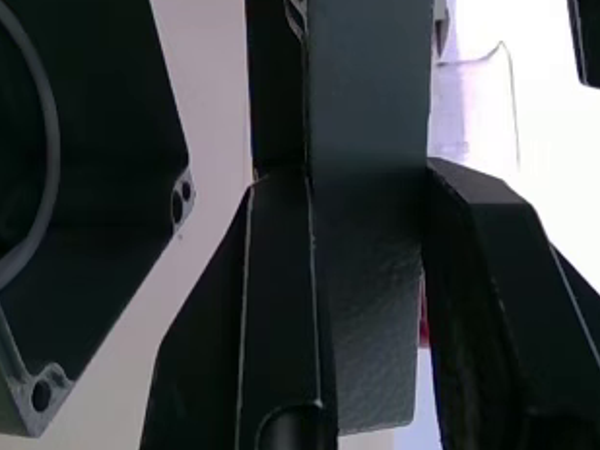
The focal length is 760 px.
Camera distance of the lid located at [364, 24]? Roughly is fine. 0.09 m
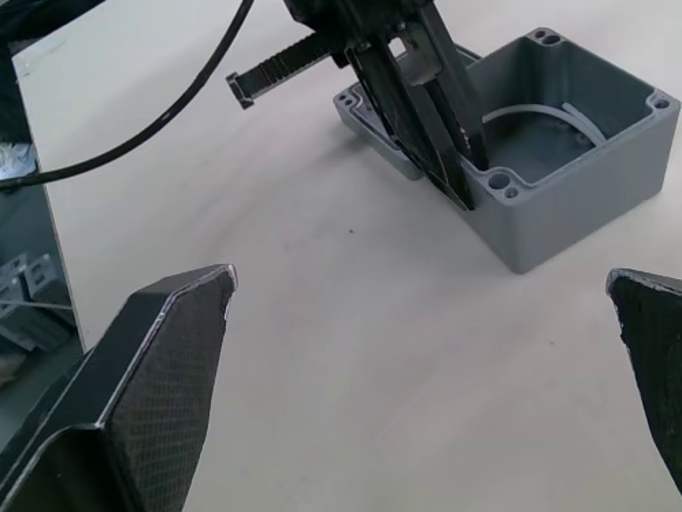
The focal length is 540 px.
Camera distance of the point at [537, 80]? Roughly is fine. 0.23 m
